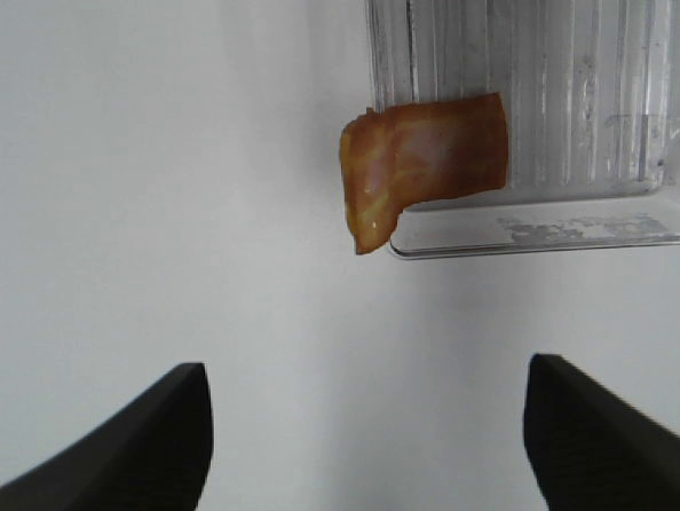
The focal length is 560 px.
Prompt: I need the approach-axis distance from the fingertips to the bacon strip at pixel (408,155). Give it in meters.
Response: 0.140 m.

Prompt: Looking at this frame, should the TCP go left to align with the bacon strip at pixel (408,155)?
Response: No.

